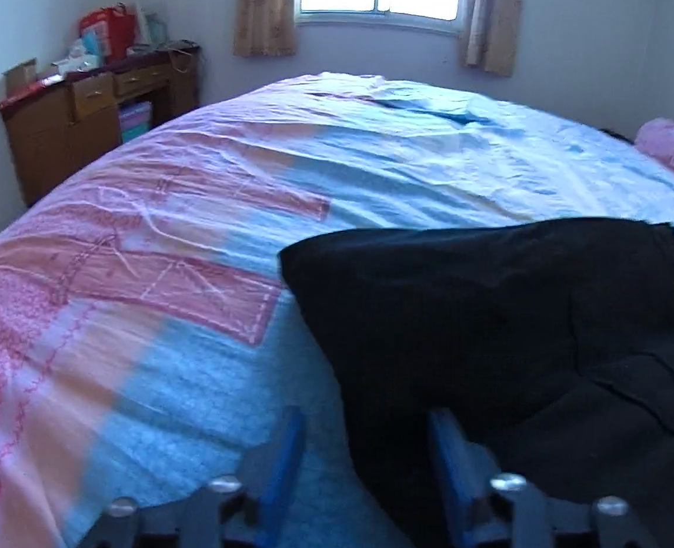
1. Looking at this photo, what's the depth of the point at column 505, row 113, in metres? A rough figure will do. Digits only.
0.79
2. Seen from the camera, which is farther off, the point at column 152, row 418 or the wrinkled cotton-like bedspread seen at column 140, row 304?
wrinkled cotton-like bedspread seen at column 140, row 304
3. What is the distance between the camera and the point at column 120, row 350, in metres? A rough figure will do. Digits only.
0.14
